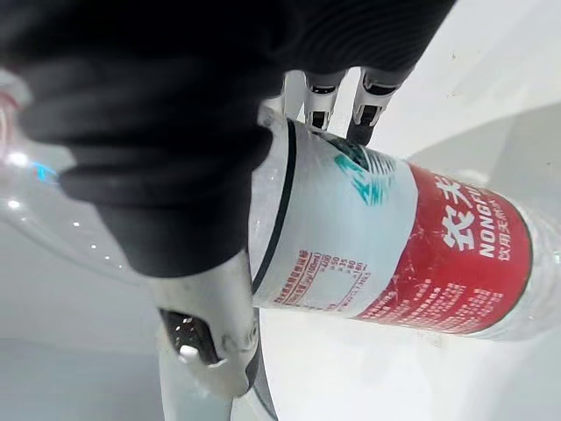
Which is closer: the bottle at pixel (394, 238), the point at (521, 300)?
That's the bottle at pixel (394, 238).
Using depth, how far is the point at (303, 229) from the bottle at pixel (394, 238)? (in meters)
About 0.037 m, straight-line.
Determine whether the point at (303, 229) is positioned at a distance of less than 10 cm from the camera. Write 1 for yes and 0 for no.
1
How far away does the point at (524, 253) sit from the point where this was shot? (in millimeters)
I'd say 114 mm.
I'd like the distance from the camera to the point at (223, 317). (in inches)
2.8 in or so.
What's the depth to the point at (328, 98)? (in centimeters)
Approximately 14.2 cm.
